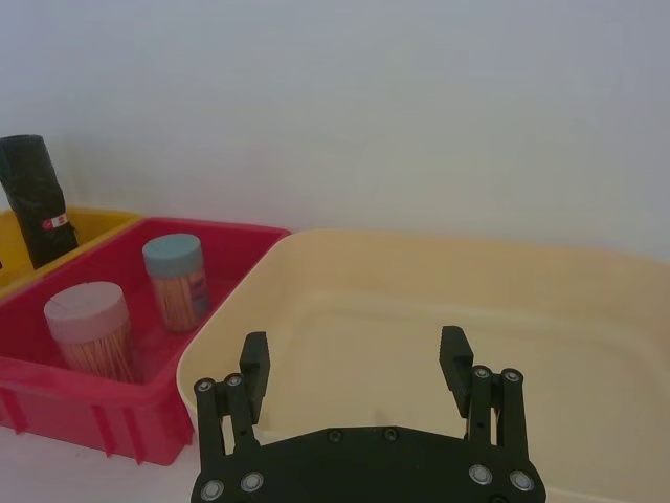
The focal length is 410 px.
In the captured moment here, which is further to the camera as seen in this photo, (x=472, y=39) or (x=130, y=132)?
(x=130, y=132)

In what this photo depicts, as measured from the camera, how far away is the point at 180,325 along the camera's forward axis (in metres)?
0.38

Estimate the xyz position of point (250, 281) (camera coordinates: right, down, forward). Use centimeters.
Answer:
(-6.5, 2.4, 33.0)

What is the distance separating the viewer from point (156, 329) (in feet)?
1.27

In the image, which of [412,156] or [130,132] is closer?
[412,156]

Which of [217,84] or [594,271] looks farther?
[217,84]

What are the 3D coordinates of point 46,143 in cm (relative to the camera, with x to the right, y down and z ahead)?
(-32.6, -12.4, 46.6)

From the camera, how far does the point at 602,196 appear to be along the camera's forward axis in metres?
0.35

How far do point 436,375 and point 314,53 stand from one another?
11.49 inches

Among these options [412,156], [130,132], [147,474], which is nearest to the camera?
[147,474]

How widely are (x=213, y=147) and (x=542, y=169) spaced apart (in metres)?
0.31

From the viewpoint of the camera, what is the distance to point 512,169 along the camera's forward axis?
36.3 centimetres

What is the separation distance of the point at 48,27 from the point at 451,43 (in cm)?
38.7

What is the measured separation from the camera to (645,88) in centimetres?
31.2

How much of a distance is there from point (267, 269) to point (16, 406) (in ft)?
0.63

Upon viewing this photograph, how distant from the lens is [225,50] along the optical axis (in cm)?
37.5

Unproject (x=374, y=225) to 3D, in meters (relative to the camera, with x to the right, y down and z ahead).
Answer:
(0.042, -0.026, 0.416)

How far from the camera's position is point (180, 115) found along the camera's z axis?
41.3 cm

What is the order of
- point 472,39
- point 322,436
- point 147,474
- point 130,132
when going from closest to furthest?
point 322,436 → point 147,474 → point 472,39 → point 130,132

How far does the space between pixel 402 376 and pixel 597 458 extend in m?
0.14

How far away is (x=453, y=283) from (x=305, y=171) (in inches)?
7.10

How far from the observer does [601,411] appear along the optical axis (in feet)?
0.96

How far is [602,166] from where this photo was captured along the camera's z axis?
34.2 cm
